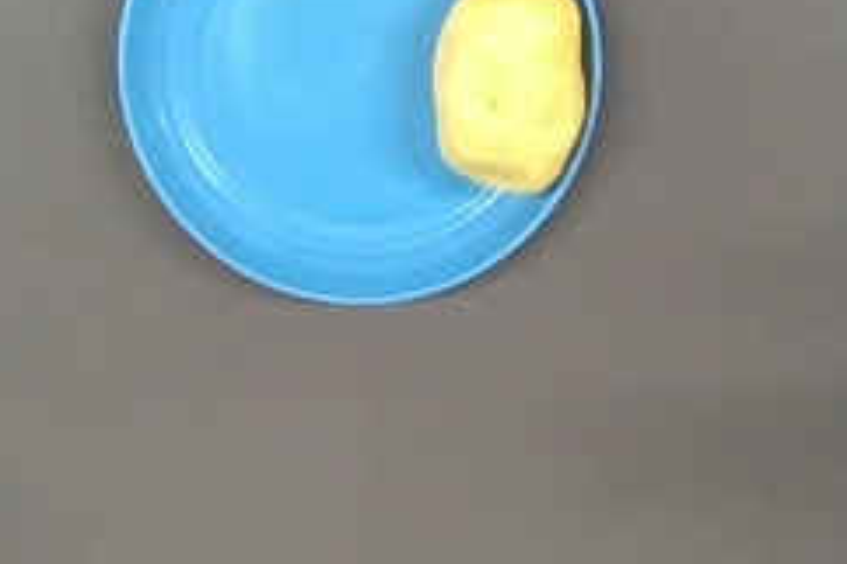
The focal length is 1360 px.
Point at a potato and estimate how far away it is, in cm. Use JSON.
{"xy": [512, 78], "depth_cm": 53.2}
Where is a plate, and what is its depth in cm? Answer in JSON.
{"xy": [295, 57], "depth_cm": 57.9}
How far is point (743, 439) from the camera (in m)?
0.61
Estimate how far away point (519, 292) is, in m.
0.60
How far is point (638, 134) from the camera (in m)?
0.59
